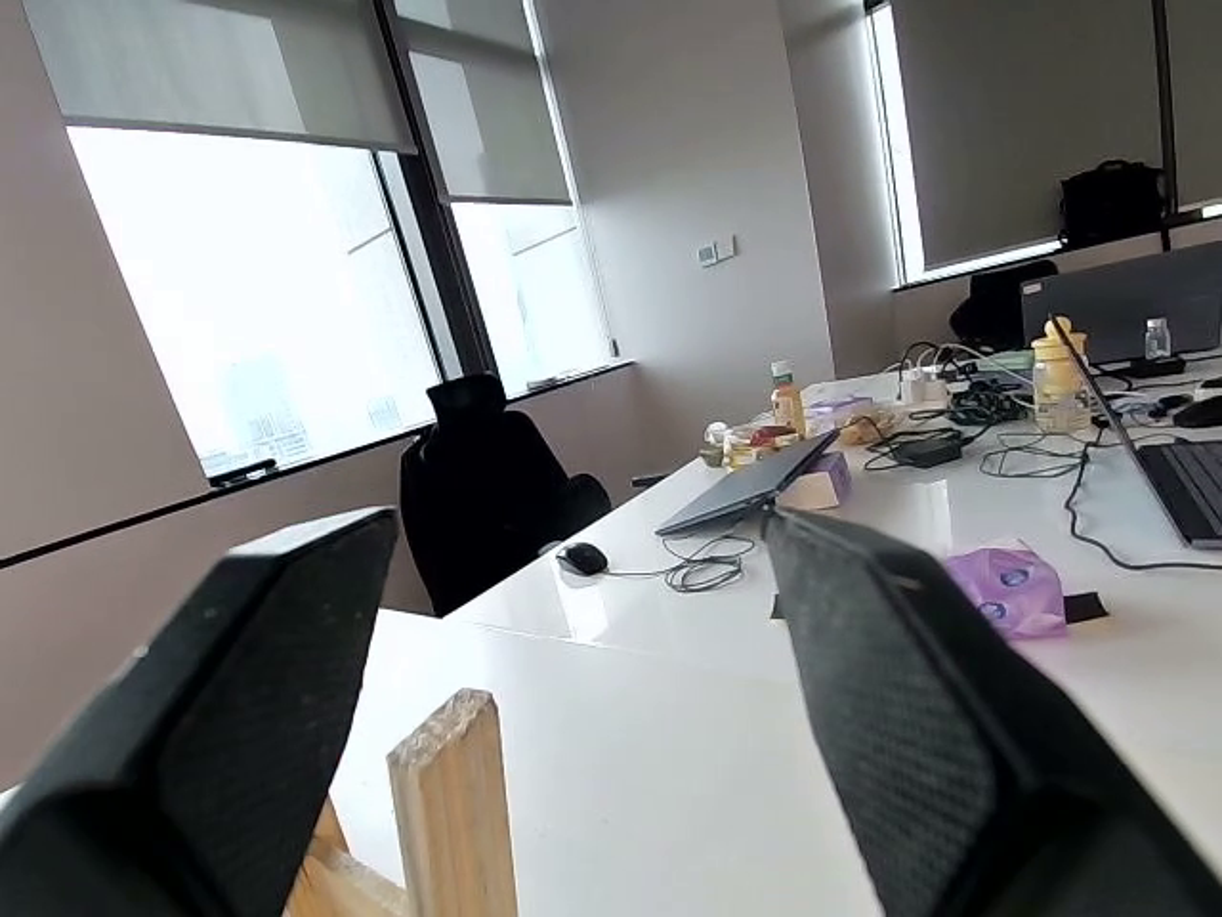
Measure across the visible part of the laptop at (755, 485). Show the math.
Real size ≈ 30.6 cm
Edges: (658, 534), (825, 450)
Size in the image = √((825 - 658)² + (534 - 450)²) = 187 px
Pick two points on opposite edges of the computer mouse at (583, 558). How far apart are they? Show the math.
Real size ≈ 8.2 cm
Edges: (560, 551), (607, 567)
Size in the image = √((607 - 560)² + (567 - 551)²) = 50 px
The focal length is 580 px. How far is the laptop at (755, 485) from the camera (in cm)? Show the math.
Distance = focal length · real size / size in the image = 580 · 30.6 / 187 = 94.9 cm
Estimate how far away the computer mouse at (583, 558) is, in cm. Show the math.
Distance = focal length · real size / size in the image = 580 · 8.2 / 50 = 95.1 cm
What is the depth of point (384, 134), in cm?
193.0
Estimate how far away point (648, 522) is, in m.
1.056
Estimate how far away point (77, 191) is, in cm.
127.1
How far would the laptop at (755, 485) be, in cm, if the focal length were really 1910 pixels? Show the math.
Distance = focal length · real size / size in the image = 1910 · 30.6 / 187 = 312.5 cm
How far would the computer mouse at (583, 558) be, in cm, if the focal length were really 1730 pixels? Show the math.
Distance = focal length · real size / size in the image = 1730 · 8.2 / 50 = 283.7 cm
